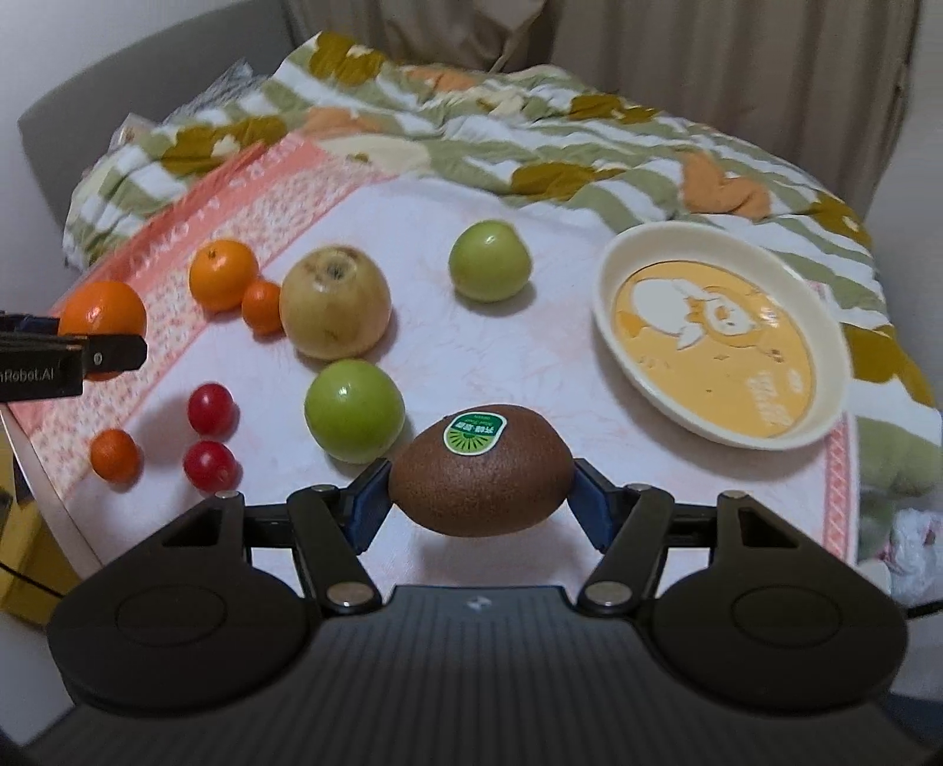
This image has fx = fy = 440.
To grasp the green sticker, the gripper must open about 0.6 inches.
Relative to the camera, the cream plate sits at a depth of 10.8 inches.
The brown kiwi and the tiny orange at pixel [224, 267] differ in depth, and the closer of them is the brown kiwi.
